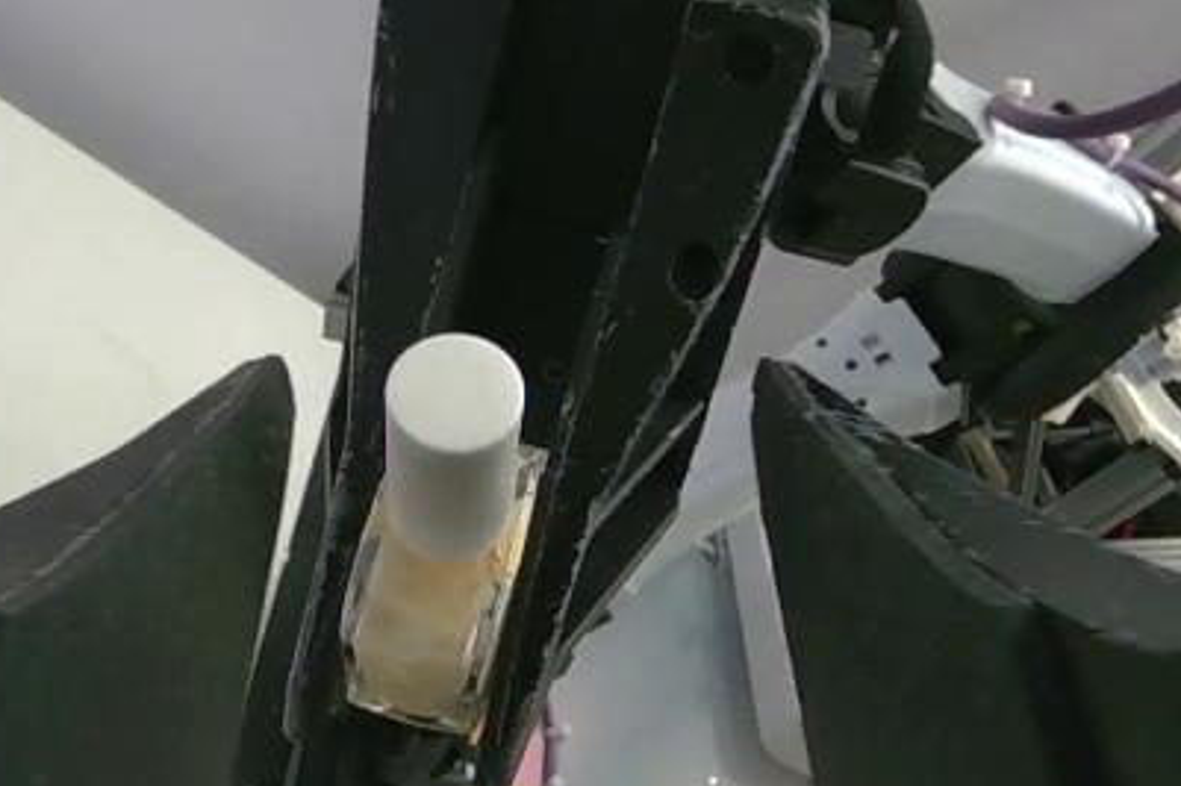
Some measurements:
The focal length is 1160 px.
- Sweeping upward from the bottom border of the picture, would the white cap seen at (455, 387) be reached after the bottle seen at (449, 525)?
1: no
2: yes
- 2
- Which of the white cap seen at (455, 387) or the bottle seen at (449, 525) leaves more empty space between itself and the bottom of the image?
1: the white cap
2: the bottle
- 1
